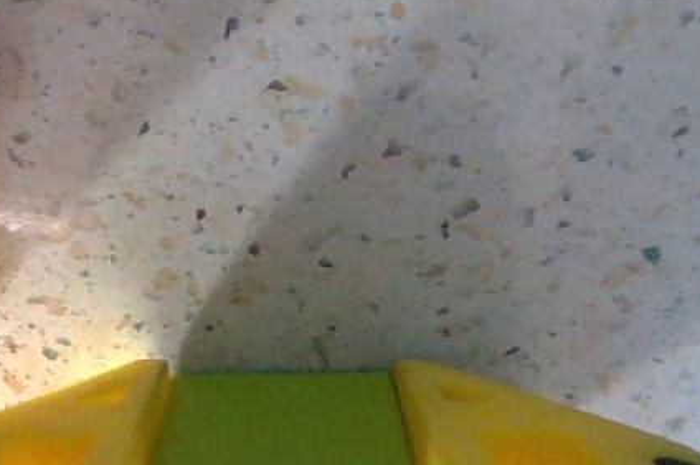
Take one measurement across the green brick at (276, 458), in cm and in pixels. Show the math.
Physical span ≈ 3.0 cm
Edge pixels: (154, 458), (408, 458)
Span in pixels = 408 − 154 = 254 px
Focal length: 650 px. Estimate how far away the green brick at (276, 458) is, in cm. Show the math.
Depth = focal length × physical span / span in pixels = 650 × 3.0 / 254 = 7.7 cm
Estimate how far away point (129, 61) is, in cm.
7.9
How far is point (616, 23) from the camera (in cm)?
7.5
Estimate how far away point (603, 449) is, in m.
0.07
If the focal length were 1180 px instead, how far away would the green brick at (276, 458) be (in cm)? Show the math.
Depth = focal length × physical span / span in pixels = 1180 × 3.0 / 254 = 13.9 cm
